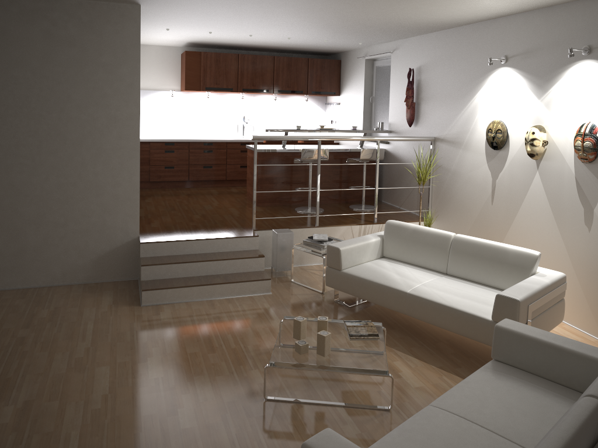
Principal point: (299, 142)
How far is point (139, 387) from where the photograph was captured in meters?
3.29

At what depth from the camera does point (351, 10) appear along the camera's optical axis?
508cm

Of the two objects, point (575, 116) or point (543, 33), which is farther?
point (543, 33)

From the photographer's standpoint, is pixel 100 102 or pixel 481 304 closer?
pixel 481 304

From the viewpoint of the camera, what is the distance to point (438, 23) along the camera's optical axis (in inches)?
224

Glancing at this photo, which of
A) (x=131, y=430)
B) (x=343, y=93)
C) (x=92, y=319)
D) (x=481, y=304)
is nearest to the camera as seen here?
(x=131, y=430)

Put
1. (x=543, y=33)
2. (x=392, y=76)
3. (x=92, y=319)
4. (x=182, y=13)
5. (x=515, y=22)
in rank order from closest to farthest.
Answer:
1. (x=92, y=319)
2. (x=543, y=33)
3. (x=515, y=22)
4. (x=182, y=13)
5. (x=392, y=76)

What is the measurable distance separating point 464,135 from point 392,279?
7.28ft

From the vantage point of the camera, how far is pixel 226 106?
29.8 ft

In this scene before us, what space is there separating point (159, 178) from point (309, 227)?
3.32 meters

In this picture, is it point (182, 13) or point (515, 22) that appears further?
point (182, 13)

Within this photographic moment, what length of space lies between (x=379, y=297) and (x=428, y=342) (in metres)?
0.50

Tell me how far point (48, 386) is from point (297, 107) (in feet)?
22.4

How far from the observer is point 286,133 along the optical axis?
700cm

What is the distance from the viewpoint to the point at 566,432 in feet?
5.75

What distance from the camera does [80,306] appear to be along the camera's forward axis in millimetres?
4553

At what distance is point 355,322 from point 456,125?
3074mm

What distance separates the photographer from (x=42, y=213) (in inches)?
195

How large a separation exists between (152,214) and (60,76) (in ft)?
6.96

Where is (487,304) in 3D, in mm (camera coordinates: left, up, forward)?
(-1404, -1208, 3812)

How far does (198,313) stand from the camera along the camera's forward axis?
4.47 metres

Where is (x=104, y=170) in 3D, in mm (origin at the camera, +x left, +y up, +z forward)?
(1942, -278, 5114)

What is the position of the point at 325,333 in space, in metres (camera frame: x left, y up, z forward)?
(-0.17, -1.22, 3.27)
